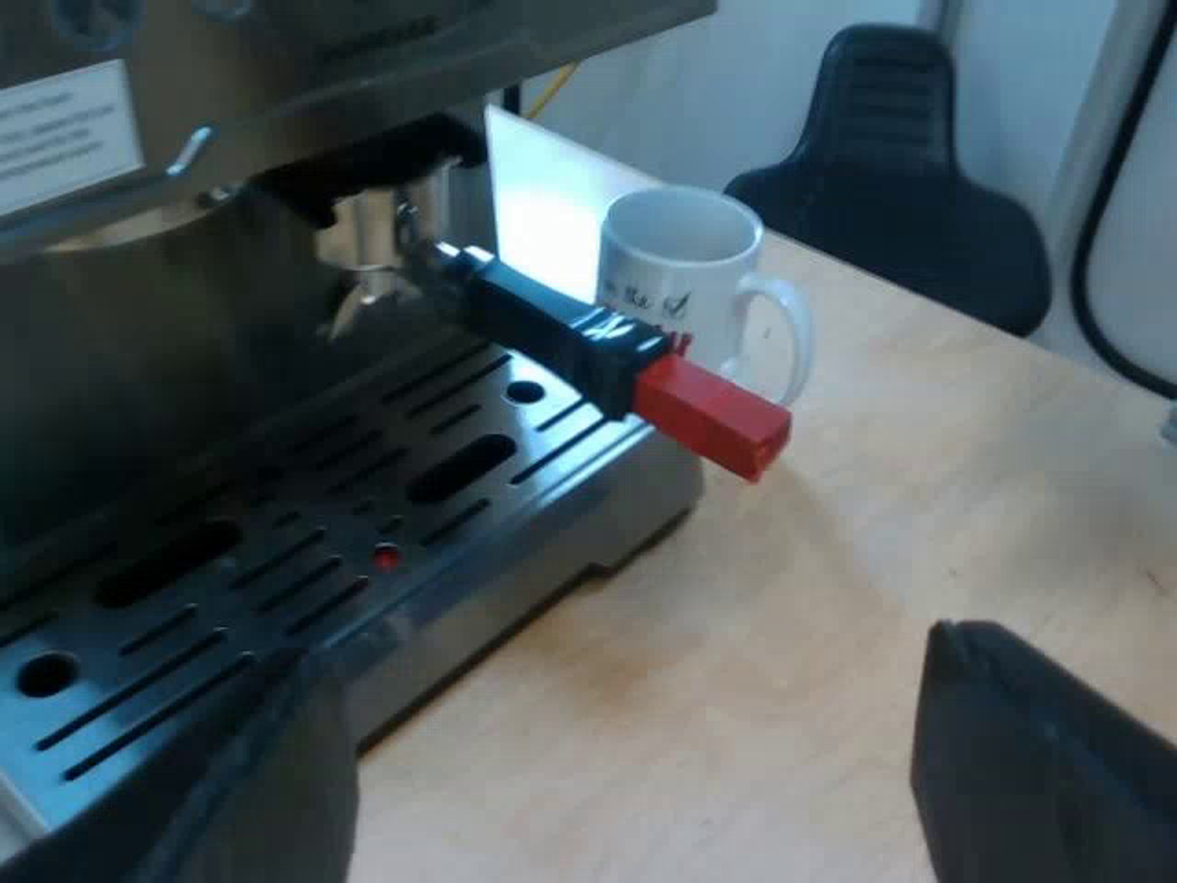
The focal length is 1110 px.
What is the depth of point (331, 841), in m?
0.111
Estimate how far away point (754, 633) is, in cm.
47.5
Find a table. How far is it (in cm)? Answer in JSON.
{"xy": [865, 589], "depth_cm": 50.1}
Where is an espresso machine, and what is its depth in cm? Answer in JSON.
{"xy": [617, 516], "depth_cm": 46.9}
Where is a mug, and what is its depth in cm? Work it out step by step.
Position in the image: (690, 276)
Opposite edges: (601, 224), (812, 330)
Apparent size = sqrt((812 - 601)^2 + (330 - 224)^2) = 236 px
Real size: about 11.5 cm
Distance from the camera = focal length * real size / apparent size = 1110 * 11.5 / 236 = 54.1 cm
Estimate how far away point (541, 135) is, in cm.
84.3
